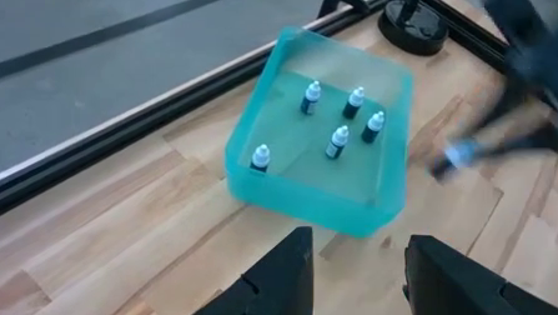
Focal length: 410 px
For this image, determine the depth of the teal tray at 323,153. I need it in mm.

approximately 457 millimetres

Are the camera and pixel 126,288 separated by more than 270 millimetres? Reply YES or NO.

YES

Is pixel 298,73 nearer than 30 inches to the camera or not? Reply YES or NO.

YES

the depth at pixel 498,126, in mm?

approximately 282 millimetres

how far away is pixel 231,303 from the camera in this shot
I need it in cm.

approximately 6.5 centimetres

